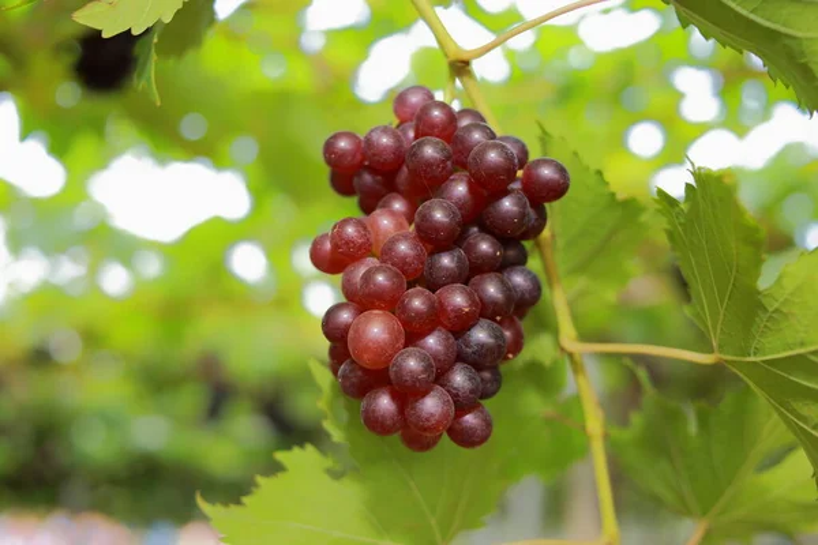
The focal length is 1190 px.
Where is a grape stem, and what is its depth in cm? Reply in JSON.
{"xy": [638, 350], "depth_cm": 44.0}
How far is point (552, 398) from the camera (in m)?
0.513
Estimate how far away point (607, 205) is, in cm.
48.4
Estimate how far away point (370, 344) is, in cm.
38.6
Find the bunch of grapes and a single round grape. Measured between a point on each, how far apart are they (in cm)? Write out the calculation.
Bunch of grapes: at (432, 266), depth ~ 40.2 cm
Single round grape: at (375, 338), depth ~ 38.6 cm
Offset across the image ~ 3.0 cm
Depth offset = 40.2 - 38.6 = 1.6 cm
Distance = sqrt(offset across the image**2 + depth offset**2) = sqrt(3.0**2 + 1.6**2) = 3.4 cm
